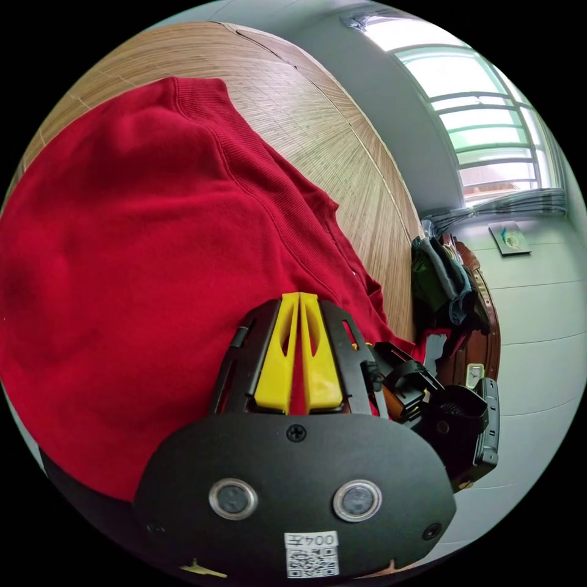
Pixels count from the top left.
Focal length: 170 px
distance camera to point (394, 244) (inches): 22.3
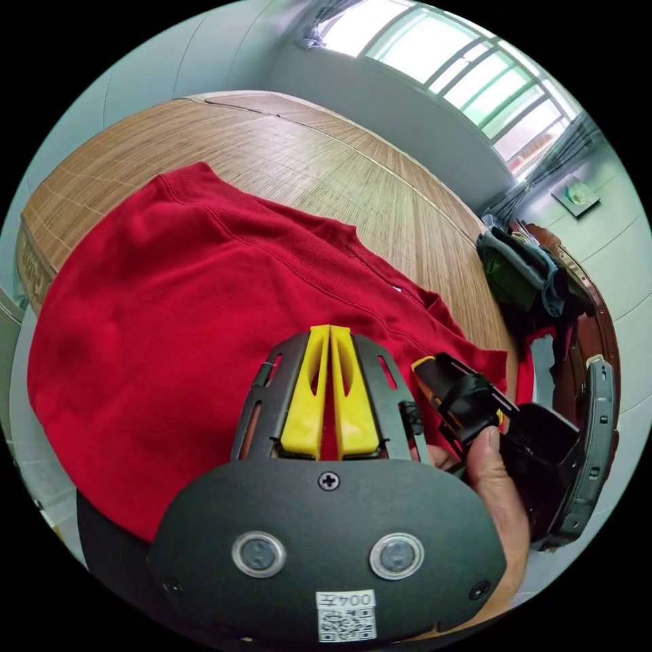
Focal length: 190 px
distance camera to point (393, 262) (inches): 13.3
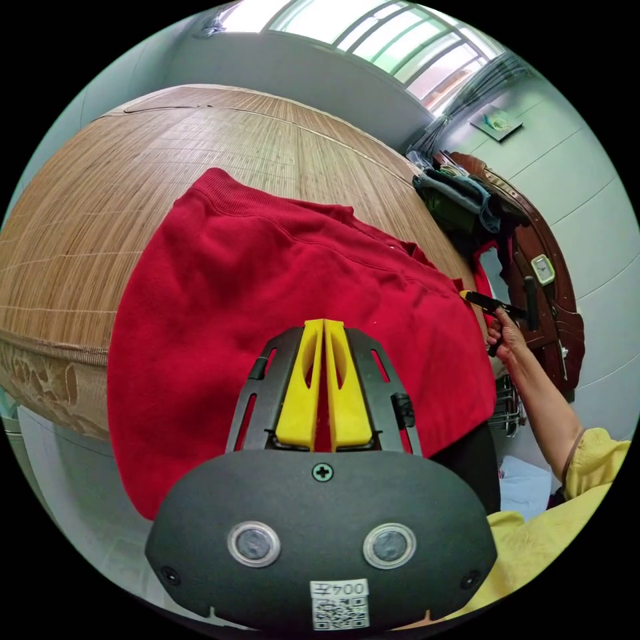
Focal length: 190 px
distance camera to point (182, 341) (inches): 4.6
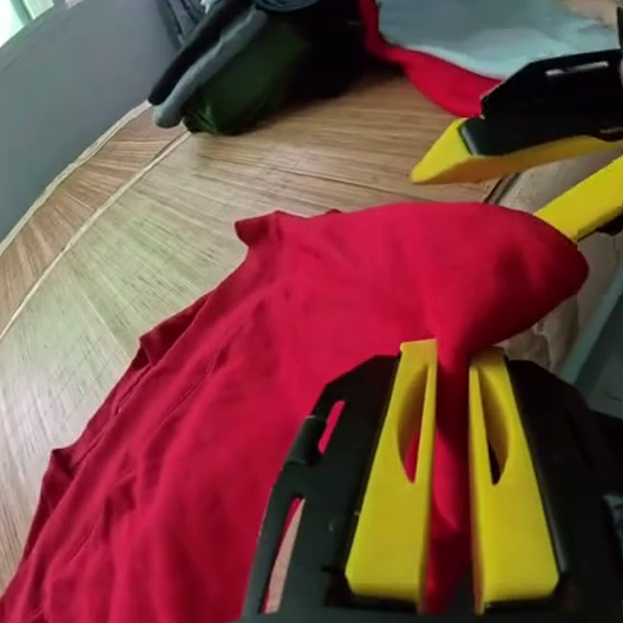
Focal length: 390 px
distance camera to point (101, 317) (inches): 24.5
